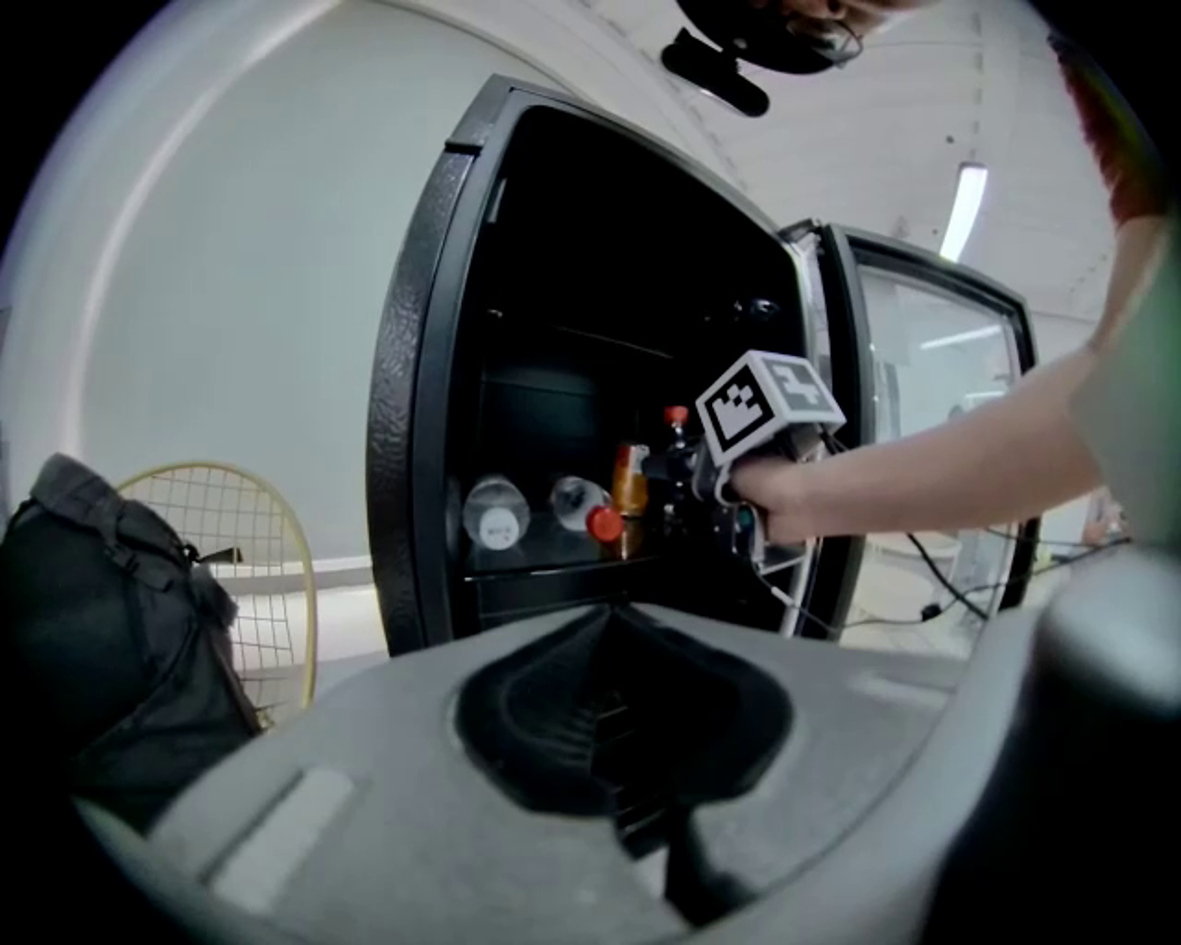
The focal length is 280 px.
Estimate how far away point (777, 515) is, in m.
0.21
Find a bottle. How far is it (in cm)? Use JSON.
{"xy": [572, 501], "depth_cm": 35.0}
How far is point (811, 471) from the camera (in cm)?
18.4
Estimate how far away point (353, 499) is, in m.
0.54
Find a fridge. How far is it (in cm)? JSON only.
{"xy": [489, 358], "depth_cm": 39.7}
